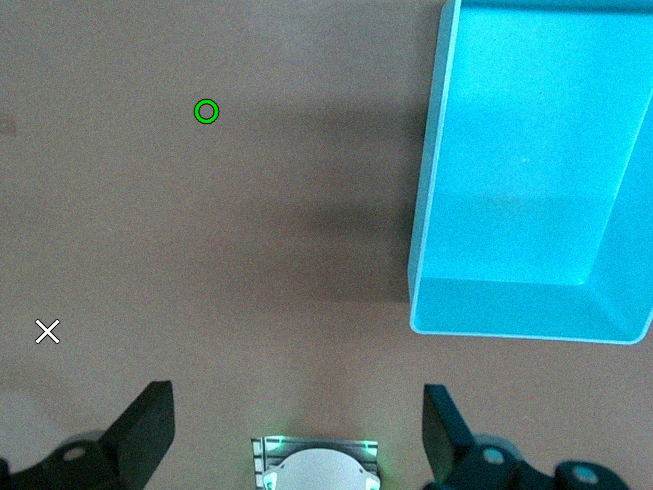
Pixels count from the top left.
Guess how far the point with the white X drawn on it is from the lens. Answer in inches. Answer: 23.2
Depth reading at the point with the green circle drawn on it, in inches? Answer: 17.5
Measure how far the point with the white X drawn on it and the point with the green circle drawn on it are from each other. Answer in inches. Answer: 15.6
